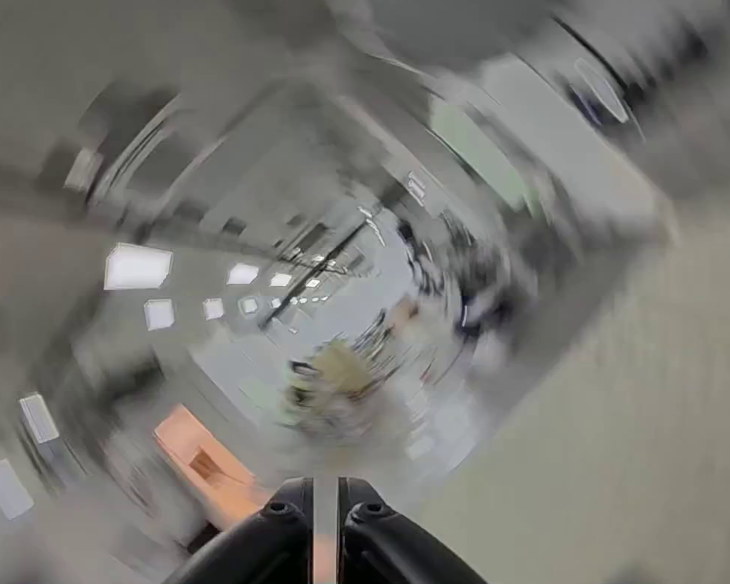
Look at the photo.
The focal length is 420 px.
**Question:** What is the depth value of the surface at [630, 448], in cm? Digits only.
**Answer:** 63.3

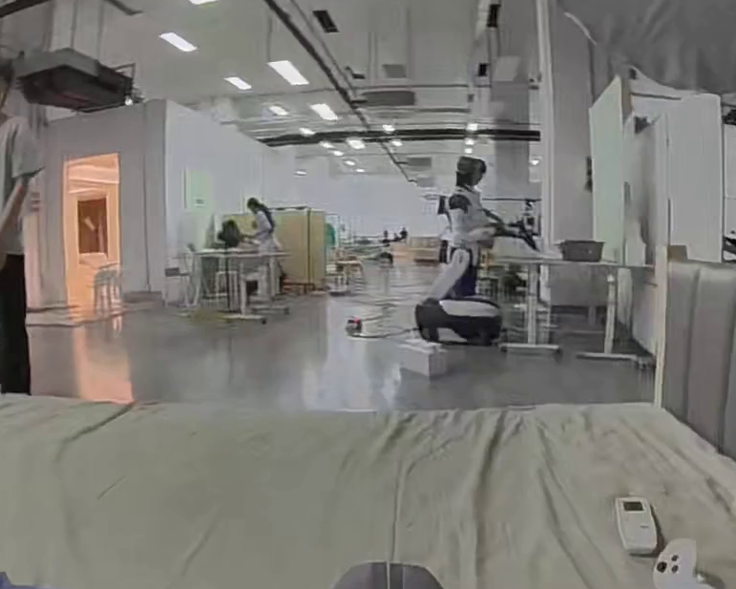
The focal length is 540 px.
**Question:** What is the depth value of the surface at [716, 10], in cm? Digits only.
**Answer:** 95.4

